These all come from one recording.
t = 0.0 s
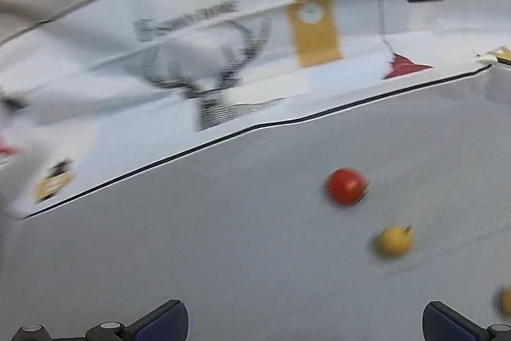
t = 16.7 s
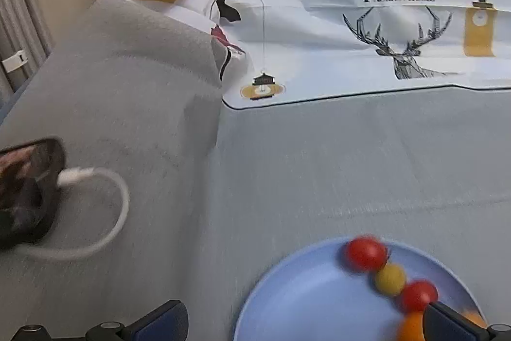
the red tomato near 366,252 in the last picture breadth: 4 cm
